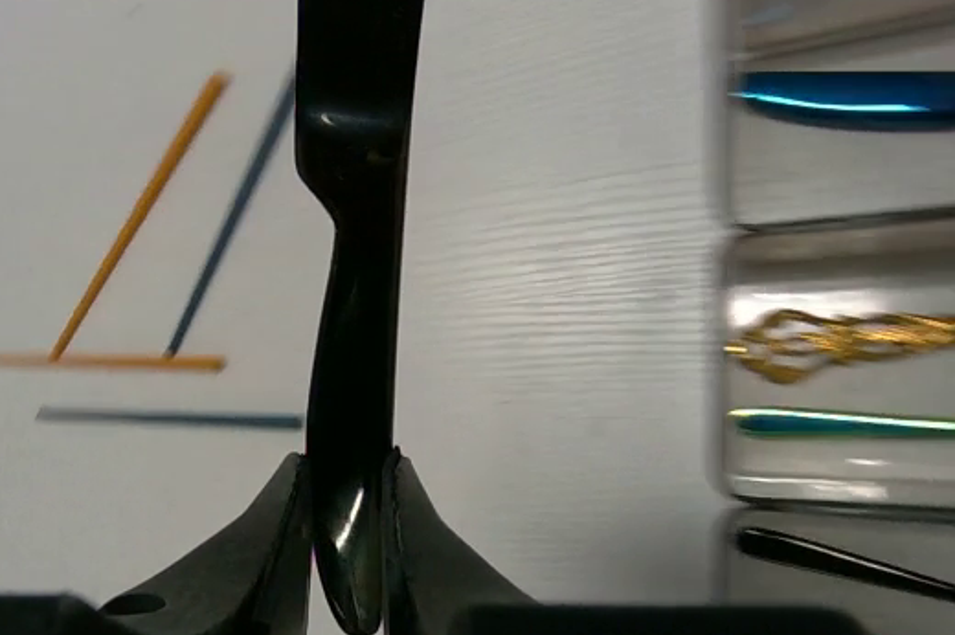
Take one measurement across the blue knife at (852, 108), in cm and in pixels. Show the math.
Physical size ≈ 2.0 cm
Opposite edges: (852, 72), (852, 129)
Size in the image = 129 − 72 = 57 px
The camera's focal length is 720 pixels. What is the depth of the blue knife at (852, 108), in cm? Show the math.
Depth = focal length × physical size ÷ size in the image = 720 × 2.0 ÷ 57 = 25.3 cm
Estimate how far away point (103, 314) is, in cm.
40.8
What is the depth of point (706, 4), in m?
0.267
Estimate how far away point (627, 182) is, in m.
0.280
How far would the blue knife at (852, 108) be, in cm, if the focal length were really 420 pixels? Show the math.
Depth = focal length × physical size ÷ size in the image = 420 × 2.0 ÷ 57 = 14.7 cm
